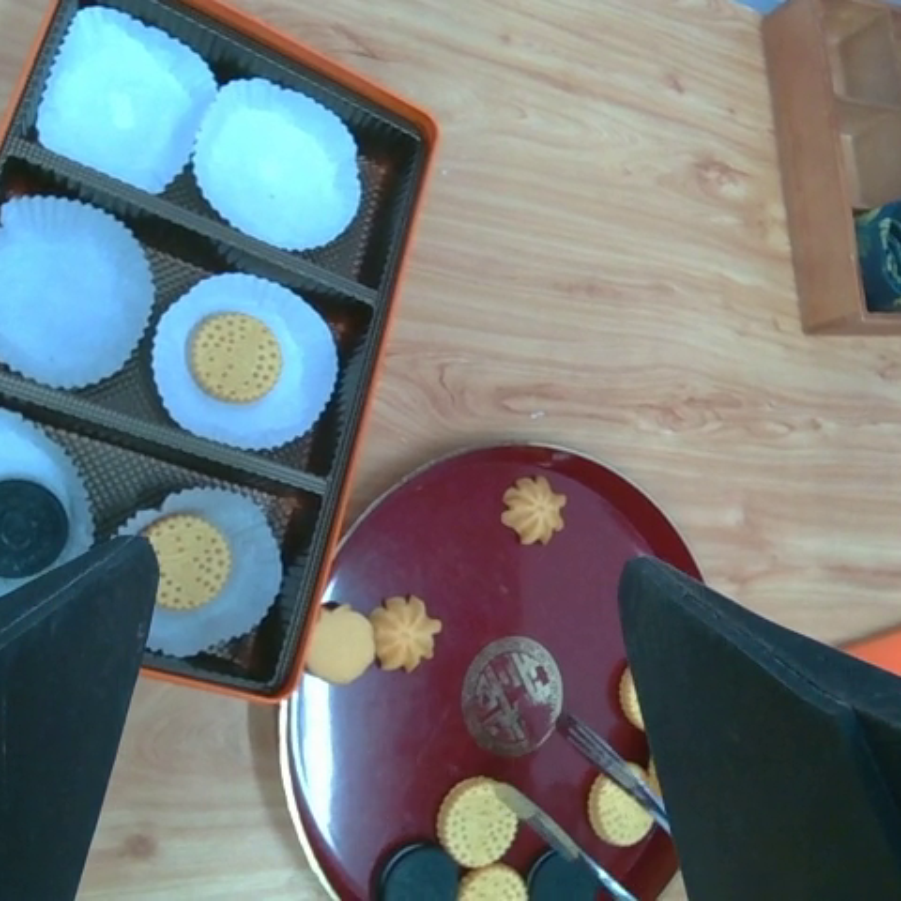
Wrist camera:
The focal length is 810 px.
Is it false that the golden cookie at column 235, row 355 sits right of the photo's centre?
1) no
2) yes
2
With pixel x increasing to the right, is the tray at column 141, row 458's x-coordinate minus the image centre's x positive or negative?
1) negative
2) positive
1
